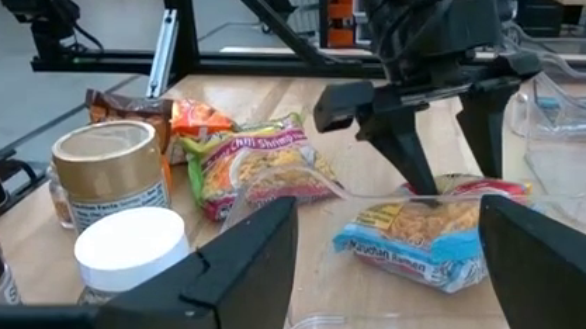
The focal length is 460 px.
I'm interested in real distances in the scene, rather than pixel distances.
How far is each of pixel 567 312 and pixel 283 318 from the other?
53mm

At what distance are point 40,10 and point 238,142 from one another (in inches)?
20.87

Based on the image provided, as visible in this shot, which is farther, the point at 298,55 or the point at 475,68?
the point at 298,55

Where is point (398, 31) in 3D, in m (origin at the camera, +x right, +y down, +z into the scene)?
(0.079, -0.099, 0.328)

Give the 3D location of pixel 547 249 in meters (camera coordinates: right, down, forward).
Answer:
(0.043, 0.014, 0.073)

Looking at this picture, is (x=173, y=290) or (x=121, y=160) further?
(x=121, y=160)

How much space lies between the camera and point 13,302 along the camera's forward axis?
0.227 metres

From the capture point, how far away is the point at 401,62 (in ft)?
1.067

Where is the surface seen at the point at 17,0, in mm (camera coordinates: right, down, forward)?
(-418, -251, 723)

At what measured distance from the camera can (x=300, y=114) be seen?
23.97 inches

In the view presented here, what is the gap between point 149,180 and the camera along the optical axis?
29.1 cm

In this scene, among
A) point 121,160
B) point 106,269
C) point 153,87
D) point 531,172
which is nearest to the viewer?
point 106,269

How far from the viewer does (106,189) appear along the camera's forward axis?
0.913 ft

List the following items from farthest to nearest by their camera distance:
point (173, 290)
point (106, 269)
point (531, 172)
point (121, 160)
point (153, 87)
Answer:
point (153, 87), point (531, 172), point (121, 160), point (106, 269), point (173, 290)

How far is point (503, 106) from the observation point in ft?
1.104

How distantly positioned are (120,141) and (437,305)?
23.5 centimetres

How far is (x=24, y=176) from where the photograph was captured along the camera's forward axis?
1.720 feet

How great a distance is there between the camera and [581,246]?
0.071 metres

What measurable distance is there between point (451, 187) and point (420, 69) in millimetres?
89

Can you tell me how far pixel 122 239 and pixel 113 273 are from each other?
2.0cm

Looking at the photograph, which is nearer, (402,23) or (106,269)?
(106,269)

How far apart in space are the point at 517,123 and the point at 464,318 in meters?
0.342

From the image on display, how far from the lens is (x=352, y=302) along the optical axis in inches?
12.37
